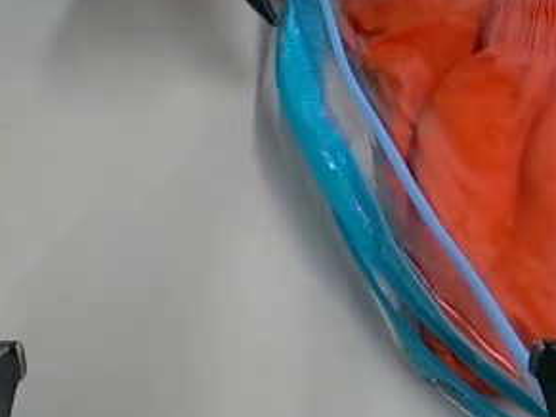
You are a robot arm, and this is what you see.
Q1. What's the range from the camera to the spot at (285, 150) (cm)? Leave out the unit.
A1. 28

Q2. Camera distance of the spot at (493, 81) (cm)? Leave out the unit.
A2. 27

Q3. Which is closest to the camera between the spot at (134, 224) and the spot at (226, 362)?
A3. spot at (226, 362)

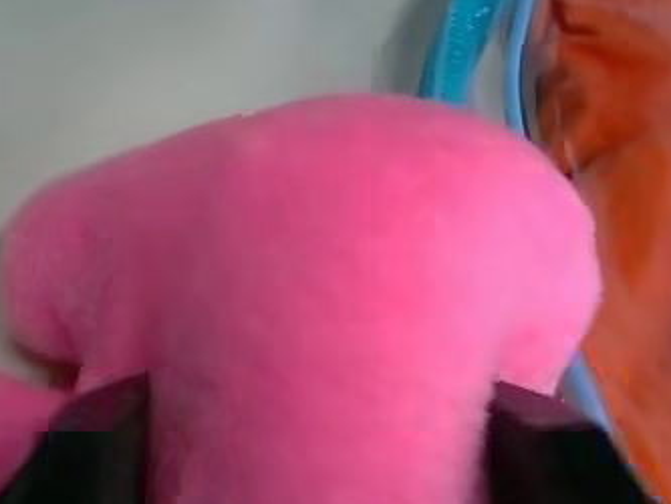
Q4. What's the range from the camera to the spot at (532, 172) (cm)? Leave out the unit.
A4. 9

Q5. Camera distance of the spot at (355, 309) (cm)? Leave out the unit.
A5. 8

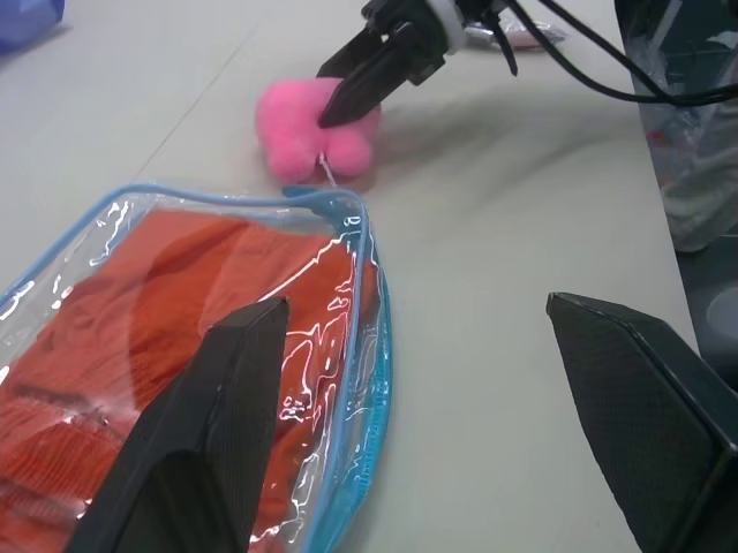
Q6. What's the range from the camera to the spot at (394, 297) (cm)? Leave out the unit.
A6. 26

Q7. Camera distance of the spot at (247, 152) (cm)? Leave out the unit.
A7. 36

